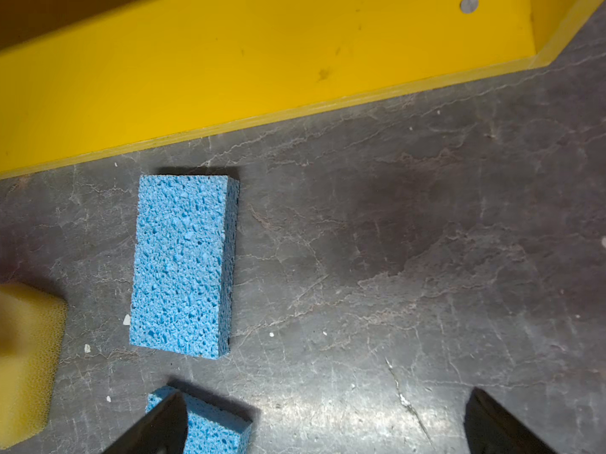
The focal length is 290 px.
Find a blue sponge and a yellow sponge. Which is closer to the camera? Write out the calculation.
Blue sponge: at (187, 207), depth ≈ 20.4 cm
Yellow sponge: at (17, 316), depth ≈ 23.1 cm
Comparison: 20.4 < 23.1
Answer: blue sponge
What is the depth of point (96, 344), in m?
0.239
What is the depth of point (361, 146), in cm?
18.9
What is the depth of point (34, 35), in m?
0.248
